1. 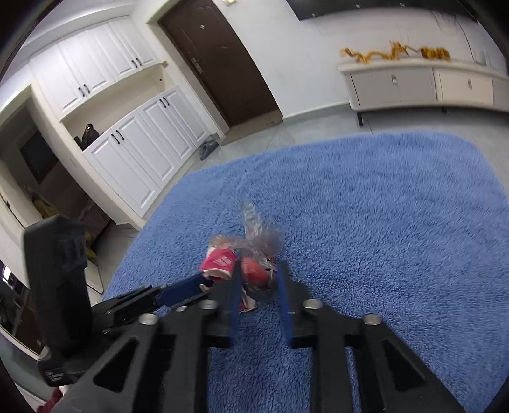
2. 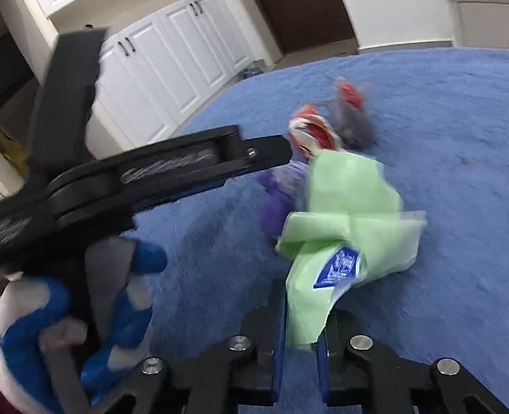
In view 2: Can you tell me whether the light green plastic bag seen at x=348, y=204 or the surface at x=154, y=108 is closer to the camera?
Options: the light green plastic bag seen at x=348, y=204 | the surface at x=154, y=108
the light green plastic bag seen at x=348, y=204
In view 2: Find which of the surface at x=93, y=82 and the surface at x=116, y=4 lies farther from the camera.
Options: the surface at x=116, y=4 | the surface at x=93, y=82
the surface at x=116, y=4
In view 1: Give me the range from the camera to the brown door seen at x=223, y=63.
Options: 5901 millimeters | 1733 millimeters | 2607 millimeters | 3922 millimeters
1733 millimeters
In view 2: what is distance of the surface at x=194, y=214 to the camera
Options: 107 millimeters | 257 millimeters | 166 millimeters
257 millimeters
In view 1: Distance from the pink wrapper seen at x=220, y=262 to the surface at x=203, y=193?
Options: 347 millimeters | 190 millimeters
190 millimeters
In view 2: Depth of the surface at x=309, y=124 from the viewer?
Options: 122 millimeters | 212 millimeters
212 millimeters
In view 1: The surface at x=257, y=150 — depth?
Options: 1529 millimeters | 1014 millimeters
1529 millimeters
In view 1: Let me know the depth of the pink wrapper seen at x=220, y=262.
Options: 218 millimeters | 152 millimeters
152 millimeters
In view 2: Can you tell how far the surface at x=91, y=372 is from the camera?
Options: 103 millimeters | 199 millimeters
103 millimeters
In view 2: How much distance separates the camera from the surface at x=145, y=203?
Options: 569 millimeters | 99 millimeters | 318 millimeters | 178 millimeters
99 millimeters
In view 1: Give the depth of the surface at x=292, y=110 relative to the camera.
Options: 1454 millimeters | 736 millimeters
1454 millimeters
